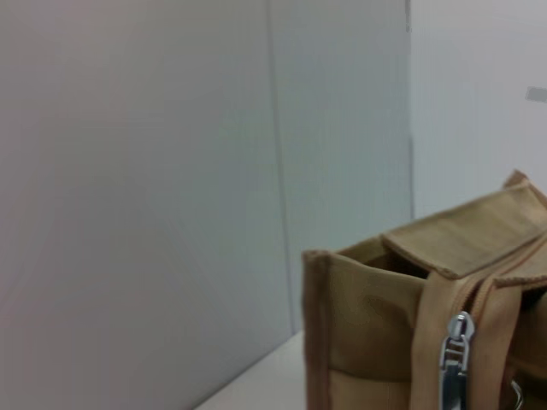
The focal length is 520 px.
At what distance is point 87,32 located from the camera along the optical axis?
0.40 meters

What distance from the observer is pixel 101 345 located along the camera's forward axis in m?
0.45

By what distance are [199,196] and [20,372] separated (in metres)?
0.22

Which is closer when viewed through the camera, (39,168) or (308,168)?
(39,168)

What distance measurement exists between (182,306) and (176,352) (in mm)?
47

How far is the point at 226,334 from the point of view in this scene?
0.58 metres

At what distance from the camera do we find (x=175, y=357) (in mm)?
520

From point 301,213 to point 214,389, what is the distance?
0.770ft

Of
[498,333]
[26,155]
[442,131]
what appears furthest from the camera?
[442,131]

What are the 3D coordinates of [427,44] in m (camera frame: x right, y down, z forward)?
(0.253, -0.258, 0.832)

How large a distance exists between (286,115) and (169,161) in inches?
7.27

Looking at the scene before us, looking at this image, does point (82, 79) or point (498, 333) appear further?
point (82, 79)

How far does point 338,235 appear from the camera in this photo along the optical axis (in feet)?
2.42

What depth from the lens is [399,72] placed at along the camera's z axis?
0.83 meters

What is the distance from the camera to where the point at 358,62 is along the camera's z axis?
727 millimetres

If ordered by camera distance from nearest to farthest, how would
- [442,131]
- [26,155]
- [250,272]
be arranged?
[26,155] → [250,272] → [442,131]

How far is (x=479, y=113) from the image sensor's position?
83.2 centimetres

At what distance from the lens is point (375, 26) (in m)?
0.75

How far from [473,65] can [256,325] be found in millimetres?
528

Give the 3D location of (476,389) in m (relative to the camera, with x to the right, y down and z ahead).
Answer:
(0.074, 0.065, 0.187)

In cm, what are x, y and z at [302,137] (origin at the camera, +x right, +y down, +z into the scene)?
(4.2, -8.6, 64.0)

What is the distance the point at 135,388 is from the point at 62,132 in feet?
0.80
